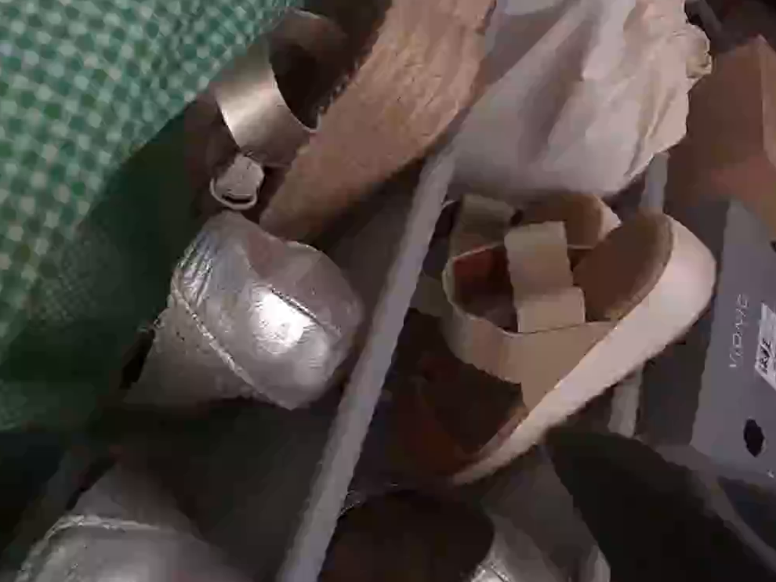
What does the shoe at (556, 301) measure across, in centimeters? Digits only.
19.3
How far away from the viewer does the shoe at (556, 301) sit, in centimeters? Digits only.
39.0
